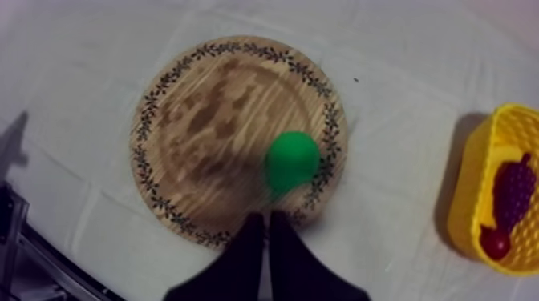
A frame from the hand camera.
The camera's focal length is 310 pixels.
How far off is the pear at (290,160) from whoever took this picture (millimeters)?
359 mm
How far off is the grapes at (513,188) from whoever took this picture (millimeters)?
357 mm
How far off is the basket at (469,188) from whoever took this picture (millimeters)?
328 mm
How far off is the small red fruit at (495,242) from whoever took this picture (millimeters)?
351 mm
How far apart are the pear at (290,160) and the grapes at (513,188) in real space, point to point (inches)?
13.0 in
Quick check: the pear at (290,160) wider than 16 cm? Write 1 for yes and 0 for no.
0
